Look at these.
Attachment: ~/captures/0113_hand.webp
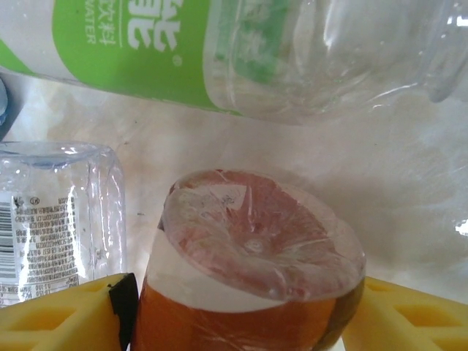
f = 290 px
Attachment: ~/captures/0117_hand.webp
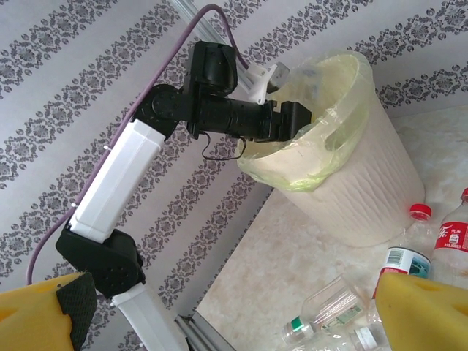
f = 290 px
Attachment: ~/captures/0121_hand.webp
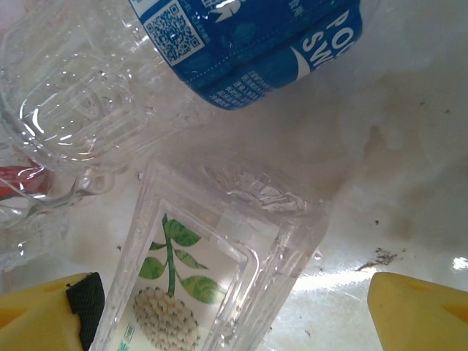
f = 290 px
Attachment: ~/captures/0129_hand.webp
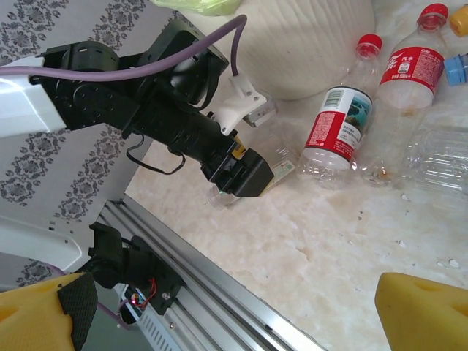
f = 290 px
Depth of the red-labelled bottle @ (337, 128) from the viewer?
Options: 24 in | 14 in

14 in

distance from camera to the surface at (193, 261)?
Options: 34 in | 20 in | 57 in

20 in

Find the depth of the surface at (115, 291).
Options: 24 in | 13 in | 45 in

24 in

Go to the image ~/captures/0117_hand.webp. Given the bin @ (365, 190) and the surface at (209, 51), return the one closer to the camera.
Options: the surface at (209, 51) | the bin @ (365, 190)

the surface at (209, 51)

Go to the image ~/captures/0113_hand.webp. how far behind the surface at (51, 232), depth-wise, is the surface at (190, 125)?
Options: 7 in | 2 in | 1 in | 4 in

1 in

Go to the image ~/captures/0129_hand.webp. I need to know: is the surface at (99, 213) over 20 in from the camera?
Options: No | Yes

Yes

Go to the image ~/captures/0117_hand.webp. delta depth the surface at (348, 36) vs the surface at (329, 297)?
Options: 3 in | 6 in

6 in

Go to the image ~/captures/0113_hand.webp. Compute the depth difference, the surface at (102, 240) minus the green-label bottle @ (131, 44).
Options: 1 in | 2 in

2 in

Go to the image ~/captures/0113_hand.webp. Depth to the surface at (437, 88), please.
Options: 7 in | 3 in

3 in

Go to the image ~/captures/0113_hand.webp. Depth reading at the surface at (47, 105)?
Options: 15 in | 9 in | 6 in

6 in

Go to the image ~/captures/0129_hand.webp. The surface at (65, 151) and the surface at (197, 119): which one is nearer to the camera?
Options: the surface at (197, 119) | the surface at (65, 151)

the surface at (197, 119)

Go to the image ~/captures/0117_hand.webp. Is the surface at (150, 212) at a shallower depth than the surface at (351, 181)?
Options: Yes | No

No

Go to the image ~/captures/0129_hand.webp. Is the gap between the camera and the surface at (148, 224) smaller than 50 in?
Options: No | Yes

Yes

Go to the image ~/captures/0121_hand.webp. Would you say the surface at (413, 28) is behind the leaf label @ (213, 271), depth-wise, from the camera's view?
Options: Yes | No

Yes

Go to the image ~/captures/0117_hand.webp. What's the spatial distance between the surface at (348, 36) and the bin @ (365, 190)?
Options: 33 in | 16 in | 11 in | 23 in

16 in

